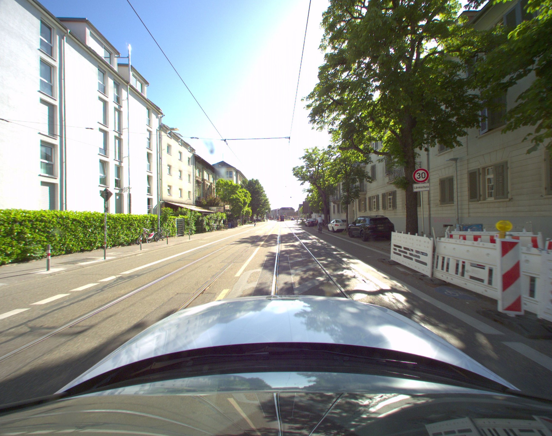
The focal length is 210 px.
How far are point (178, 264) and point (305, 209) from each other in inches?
1863

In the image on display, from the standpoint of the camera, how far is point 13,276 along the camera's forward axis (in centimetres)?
611

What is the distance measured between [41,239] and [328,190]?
969 inches

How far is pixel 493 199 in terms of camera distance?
9.91m

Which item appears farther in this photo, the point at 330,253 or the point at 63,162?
the point at 63,162

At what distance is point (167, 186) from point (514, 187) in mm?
32558

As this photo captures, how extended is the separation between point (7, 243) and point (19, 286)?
142 inches

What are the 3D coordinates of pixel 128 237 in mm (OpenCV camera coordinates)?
(-9657, 1290, 13189)

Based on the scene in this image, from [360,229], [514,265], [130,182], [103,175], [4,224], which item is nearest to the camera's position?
[514,265]

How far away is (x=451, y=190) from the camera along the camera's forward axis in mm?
12723

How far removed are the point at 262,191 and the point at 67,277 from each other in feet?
214

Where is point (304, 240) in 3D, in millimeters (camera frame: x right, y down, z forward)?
(1734, 1613, 14284)

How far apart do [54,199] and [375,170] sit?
27790 mm

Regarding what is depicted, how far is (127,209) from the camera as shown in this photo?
66.9ft

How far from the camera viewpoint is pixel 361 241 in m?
13.5

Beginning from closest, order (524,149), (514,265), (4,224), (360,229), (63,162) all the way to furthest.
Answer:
(514,265) → (524,149) → (4,224) → (360,229) → (63,162)

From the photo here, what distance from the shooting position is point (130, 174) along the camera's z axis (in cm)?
2147

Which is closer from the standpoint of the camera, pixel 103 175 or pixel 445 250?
pixel 445 250

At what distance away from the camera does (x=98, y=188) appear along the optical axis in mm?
17633

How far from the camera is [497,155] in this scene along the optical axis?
32.0 ft

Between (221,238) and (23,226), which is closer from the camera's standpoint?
(23,226)

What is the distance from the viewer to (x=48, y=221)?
28.3 feet

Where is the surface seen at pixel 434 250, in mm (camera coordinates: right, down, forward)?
(3810, 828, 5086)
